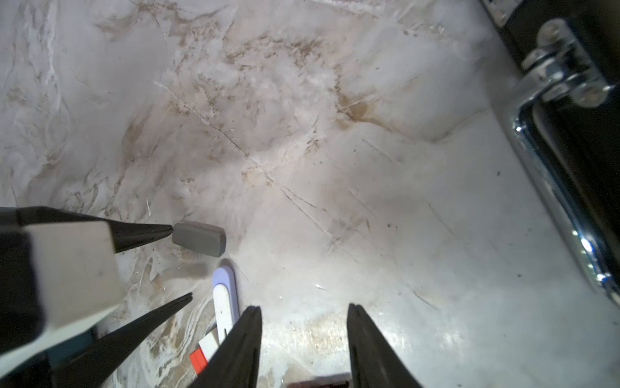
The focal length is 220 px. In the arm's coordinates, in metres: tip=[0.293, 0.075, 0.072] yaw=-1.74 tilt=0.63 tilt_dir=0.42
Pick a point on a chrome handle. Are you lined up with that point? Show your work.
Chrome handle: pixel (550, 174)
Where the gripper would land if it went straight down: (338, 276)
Error right in the image ≈ 0.106 m
Error up in the image ≈ 0.061 m
Image right, in the arm's axes = (cos(yaw), sin(yaw)) = (cos(-1.74), sin(-1.74)) = (-0.168, -0.986)
Image up, in the arm's axes = (-sin(yaw), cos(yaw)) = (0.986, -0.168)
Move = error right × image right + error up × image up = 0.106 × (-0.168, -0.986) + 0.061 × (0.986, -0.168) = (0.042, -0.115) m
Goal = tip + move = (0.293, 0.075) + (0.042, -0.115) = (0.335, -0.040) m
Length of the move = √(0.042² + (-0.115)²) = 0.122 m
Lined up (within 0.02 m)? 0.122 ≥ 0.02, so no
